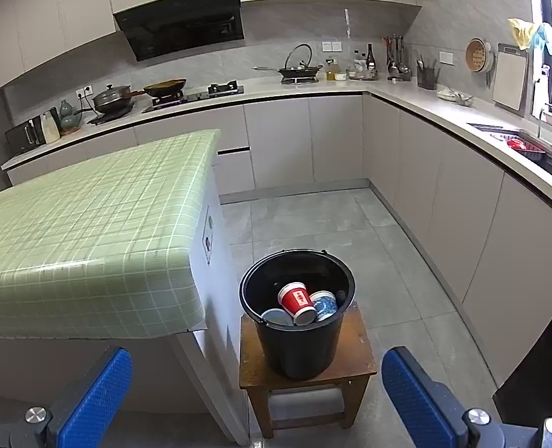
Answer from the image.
The distance separating the black bucket @ [297, 316] and the stool @ [357, 358] is roughly twenty-three centimetres.
Between the stool @ [357, 358] and pixel [434, 433], the greater distance from the camera belongs to the stool @ [357, 358].
The image puts the black bucket @ [297, 316] at a depth of sixty-four centimetres.
Comparing how far pixel [390, 222] and the table @ [64, 225] are from the camera, the farther is pixel [390, 222].
The segment joining the table @ [64, 225] and pixel [450, 334] has a length of one hundred fifty centimetres.
